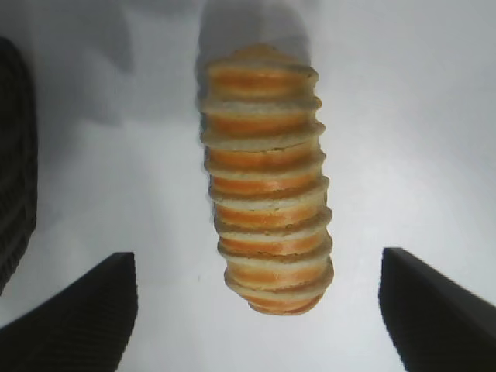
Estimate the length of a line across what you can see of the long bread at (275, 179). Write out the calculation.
Real span: about 5.5 cm
Edge pixels: (209, 185), (324, 175)
Span in the image = sqrt((324 - 209)^2 + (185 - 175)^2) = 115 px
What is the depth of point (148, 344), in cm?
26.9
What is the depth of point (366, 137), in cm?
21.9
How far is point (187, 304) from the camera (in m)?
0.257
